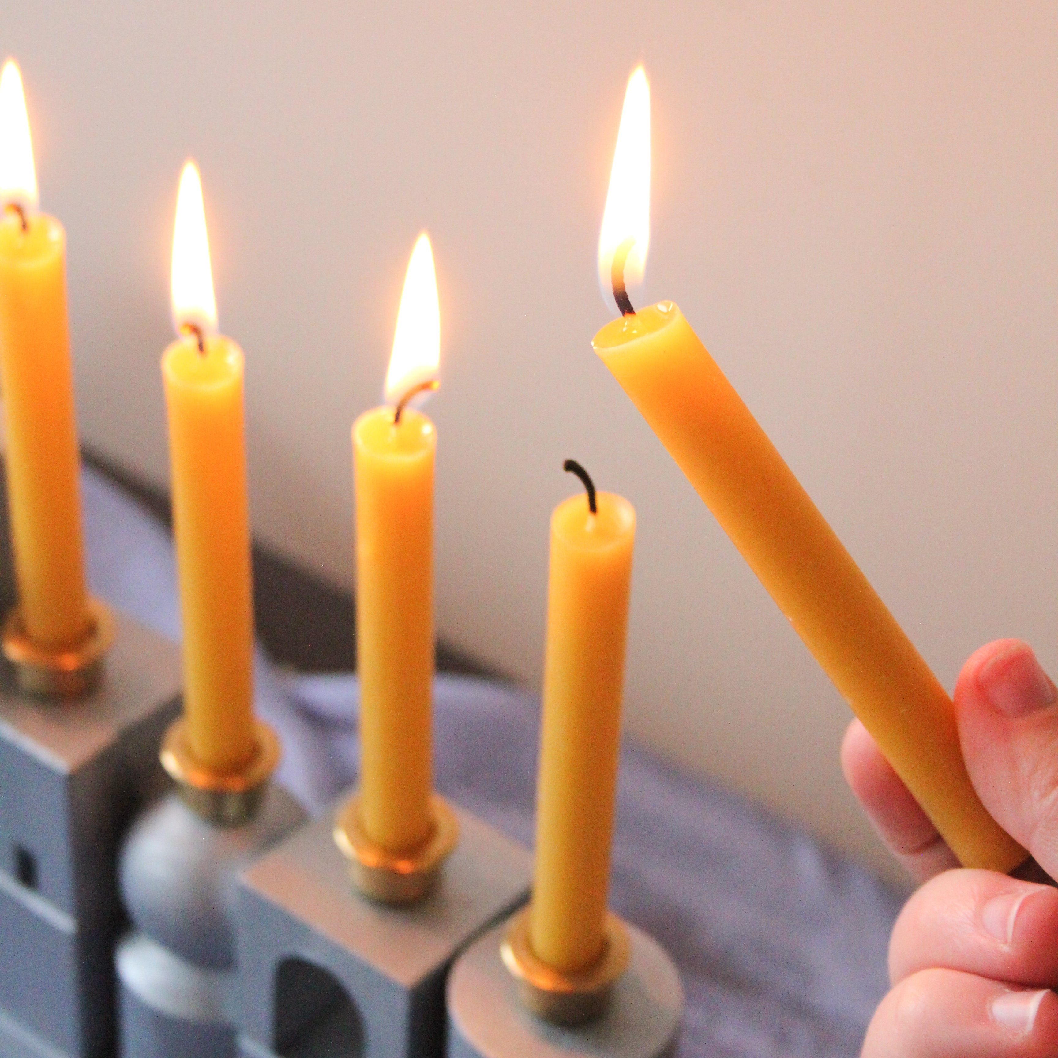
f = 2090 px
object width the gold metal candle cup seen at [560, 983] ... 20 mm
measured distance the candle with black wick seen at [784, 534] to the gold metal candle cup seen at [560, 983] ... 116 mm
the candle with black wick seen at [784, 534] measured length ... 107 mm
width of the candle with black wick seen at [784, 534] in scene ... 10 mm
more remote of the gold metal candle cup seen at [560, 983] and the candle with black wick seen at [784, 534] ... the gold metal candle cup
